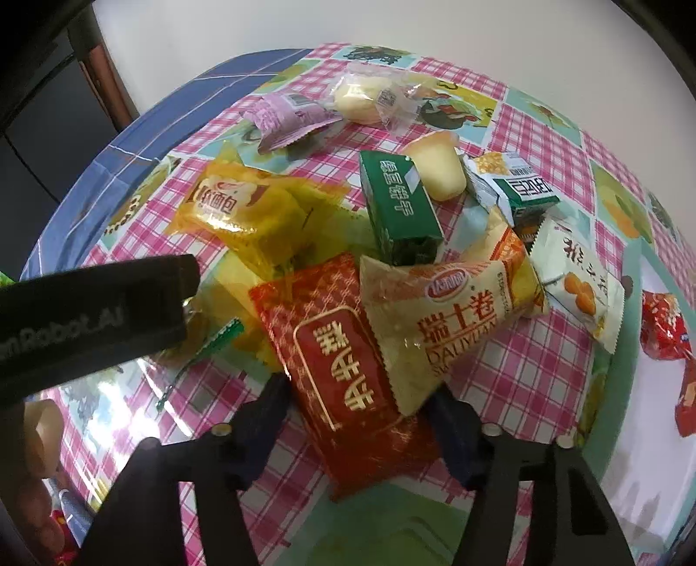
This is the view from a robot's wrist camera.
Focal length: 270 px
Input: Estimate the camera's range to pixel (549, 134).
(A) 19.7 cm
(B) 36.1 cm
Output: A
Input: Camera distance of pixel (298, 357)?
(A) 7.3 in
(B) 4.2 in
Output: B
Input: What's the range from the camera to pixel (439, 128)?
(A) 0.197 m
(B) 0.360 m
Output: A
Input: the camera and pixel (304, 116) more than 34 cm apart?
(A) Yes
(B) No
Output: B
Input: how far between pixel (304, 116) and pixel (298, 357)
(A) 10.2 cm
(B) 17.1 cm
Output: B
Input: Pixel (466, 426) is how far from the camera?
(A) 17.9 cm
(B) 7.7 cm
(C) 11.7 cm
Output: B
